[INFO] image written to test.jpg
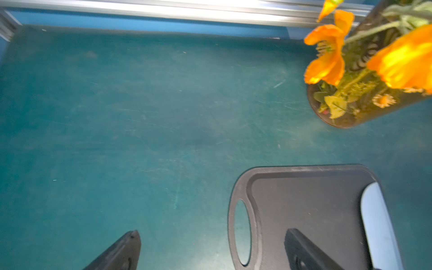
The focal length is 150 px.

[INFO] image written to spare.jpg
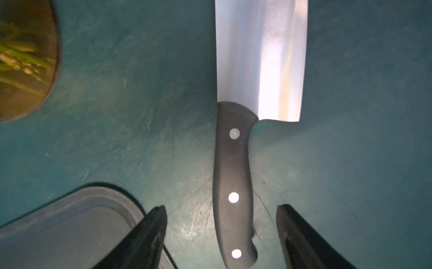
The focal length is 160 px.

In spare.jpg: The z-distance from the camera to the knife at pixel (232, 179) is 0.119 m.
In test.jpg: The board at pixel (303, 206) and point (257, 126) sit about 0.161 m from each other.
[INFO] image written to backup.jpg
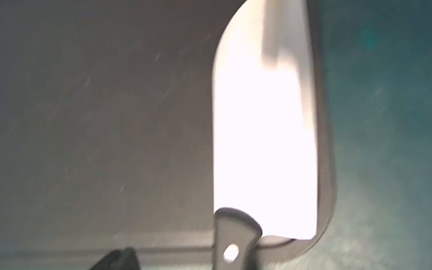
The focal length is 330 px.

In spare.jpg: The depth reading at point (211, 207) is 0.147 m.
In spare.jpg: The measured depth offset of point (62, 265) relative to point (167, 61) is 0.045 m.
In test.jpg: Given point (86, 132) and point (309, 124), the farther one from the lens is point (309, 124).
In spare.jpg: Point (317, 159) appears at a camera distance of 0.132 m.
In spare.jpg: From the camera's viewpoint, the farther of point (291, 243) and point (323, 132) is point (323, 132).
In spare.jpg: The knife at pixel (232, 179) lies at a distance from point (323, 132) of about 0.083 m.
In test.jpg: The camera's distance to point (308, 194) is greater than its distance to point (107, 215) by 0.038 m.
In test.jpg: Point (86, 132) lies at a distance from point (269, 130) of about 0.349 m.
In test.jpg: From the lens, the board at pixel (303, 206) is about 0.278 m away.
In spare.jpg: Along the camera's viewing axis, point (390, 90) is 0.118 m out.
